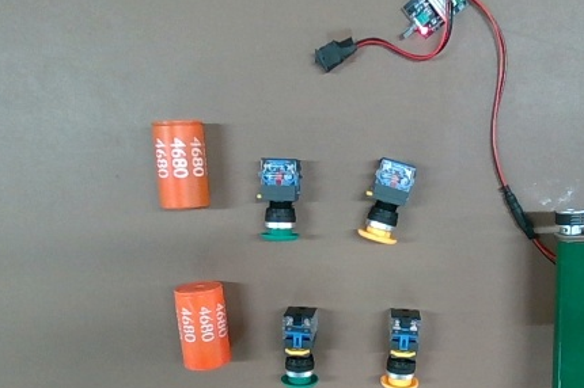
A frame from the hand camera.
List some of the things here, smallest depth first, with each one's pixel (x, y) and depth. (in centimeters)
- orange cylinder: [179, 145]; 47.3 cm
- orange cylinder: [200, 307]; 50.2 cm

